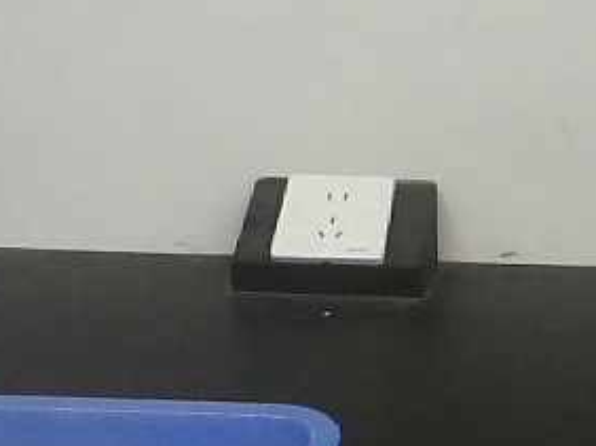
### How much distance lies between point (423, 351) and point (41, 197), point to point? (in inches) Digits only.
15.9

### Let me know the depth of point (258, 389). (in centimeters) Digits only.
62.2

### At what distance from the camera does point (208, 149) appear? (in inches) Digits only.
34.3

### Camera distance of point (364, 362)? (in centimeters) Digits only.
65.0

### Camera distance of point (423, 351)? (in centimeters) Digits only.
65.9

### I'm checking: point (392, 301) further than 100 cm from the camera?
no

